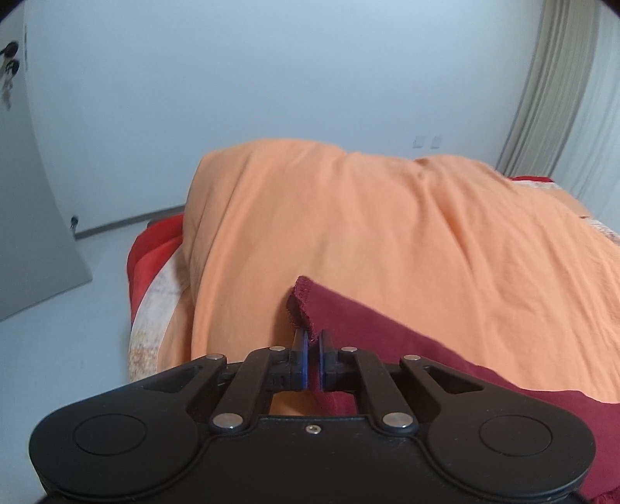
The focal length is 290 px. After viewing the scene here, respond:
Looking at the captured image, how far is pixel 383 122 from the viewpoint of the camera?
1.532 m

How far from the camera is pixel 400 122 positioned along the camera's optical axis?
5.139ft

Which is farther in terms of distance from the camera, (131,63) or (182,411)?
(131,63)

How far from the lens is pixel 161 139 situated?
1144 millimetres

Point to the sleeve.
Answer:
[407,349]

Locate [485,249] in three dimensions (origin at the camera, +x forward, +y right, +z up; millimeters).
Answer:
(370, 243, 29)

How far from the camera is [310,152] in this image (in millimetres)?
418

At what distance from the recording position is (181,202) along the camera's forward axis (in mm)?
1441

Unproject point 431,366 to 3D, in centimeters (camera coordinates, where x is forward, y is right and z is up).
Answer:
(9.1, 4.0, -3.3)

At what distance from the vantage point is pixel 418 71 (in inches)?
51.79

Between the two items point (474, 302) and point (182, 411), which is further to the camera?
point (474, 302)

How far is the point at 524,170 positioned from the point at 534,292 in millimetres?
2526

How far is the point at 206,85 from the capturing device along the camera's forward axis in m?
1.051

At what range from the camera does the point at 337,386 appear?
104mm

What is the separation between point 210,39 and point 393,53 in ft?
3.018

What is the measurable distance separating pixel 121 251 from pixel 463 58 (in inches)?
89.90

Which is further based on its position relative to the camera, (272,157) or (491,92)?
(491,92)

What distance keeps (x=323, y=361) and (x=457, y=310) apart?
0.830 ft
